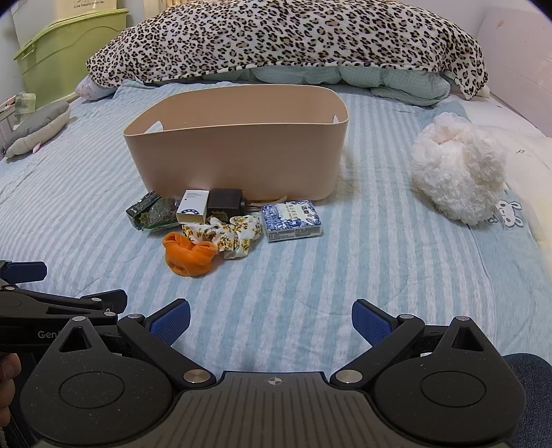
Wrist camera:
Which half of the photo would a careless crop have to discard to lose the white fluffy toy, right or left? right
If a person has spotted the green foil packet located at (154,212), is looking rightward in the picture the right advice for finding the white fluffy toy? yes
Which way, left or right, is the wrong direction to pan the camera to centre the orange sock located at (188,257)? right
